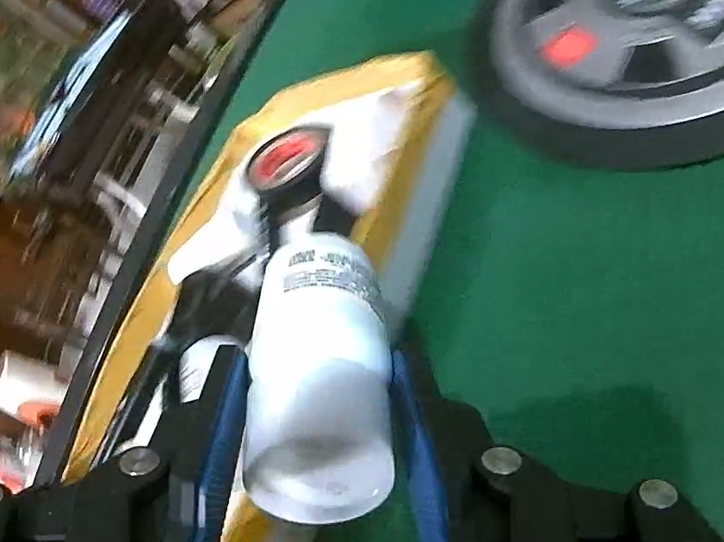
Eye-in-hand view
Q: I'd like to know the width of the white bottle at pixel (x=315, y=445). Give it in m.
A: roughly 0.028 metres
